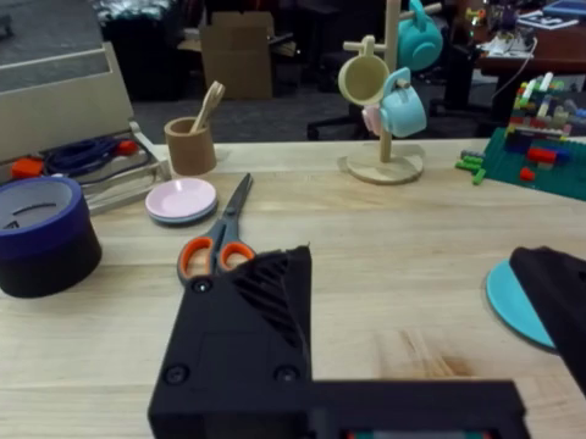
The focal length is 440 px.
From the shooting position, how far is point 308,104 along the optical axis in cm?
313.6

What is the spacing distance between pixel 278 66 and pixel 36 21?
2998 mm

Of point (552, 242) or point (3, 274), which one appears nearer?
point (3, 274)

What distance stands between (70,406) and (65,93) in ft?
1.230

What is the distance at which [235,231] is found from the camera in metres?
0.477

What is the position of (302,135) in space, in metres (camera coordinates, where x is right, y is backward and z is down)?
(0.058, -2.713, -0.509)

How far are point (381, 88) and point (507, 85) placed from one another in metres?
1.150

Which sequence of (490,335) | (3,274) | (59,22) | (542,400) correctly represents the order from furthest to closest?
(59,22) → (3,274) → (490,335) → (542,400)

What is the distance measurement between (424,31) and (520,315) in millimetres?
321

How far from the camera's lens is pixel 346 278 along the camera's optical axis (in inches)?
16.75

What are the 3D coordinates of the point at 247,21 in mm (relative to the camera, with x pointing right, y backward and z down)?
(-318, -3146, -1388)

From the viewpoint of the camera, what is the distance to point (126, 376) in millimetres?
347

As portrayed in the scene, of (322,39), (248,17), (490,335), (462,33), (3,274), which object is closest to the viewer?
(490,335)

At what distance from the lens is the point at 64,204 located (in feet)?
1.453

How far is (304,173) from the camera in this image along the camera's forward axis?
59.1 cm

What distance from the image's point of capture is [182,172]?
1.961 ft

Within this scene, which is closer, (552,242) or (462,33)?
(552,242)

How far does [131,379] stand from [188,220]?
0.194m

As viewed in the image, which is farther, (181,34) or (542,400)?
(181,34)

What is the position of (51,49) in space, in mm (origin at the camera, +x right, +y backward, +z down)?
(-2109, -4005, -1492)

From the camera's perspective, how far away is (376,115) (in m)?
0.543

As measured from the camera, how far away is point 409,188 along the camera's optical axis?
552 millimetres

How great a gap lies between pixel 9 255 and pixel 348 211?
33.4 centimetres
